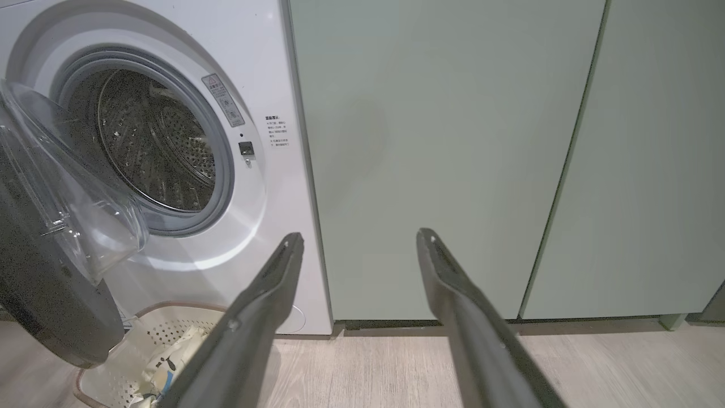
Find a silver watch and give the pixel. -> I can't see the silver watch here.
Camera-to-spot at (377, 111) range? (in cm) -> 41.1 cm
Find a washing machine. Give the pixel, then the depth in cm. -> (266, 187), 47.7 cm
